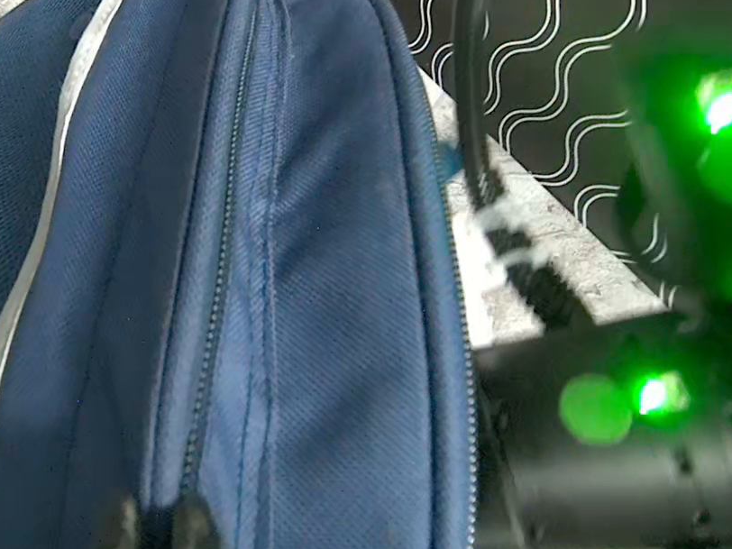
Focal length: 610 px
> How far away from the viewer does the backpack near (156,242) sit? Answer in a sentence.
The distance between the lens and the backpack near (156,242) is 10.6 centimetres.
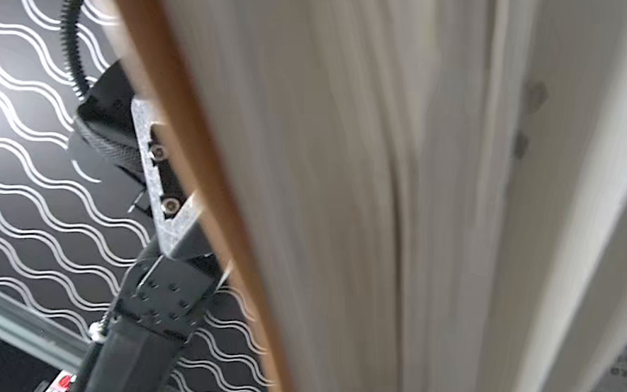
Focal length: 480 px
> How far away from the viewer does the surface at (83,265) sit? Answer in a sentence.
The distance between the lens and the surface at (83,265) is 75.1 centimetres.
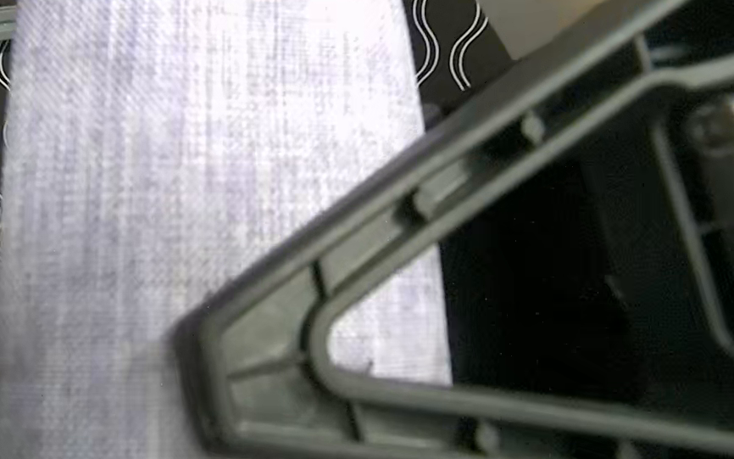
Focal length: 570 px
> How far away from the viewer does the pencil case near (207,233) sit? Answer in a sentence.
The distance between the lens and the pencil case near (207,233) is 6.8 centimetres.
